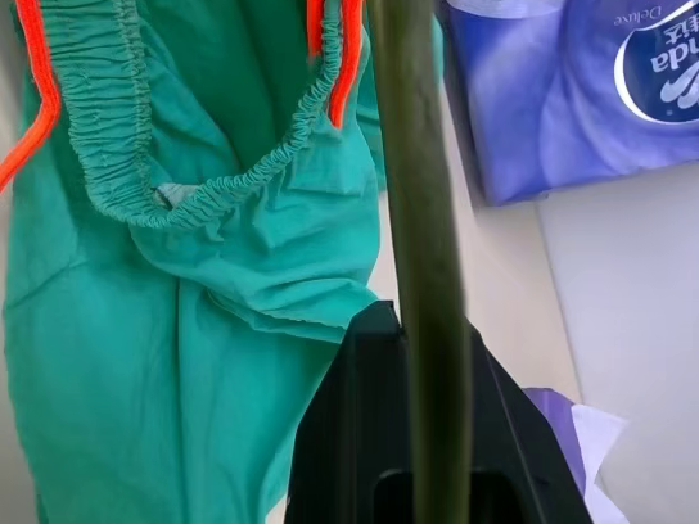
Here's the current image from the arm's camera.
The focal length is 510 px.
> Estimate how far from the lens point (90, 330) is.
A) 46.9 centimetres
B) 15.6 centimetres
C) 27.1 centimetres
B) 15.6 centimetres
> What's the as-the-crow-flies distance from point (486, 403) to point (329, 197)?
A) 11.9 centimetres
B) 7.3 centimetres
A) 11.9 centimetres
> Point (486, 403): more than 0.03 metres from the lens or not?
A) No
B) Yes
B) Yes
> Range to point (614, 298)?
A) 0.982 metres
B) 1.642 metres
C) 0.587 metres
C) 0.587 metres
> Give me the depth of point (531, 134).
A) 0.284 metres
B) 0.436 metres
B) 0.436 metres
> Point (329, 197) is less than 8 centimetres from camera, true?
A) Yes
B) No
B) No
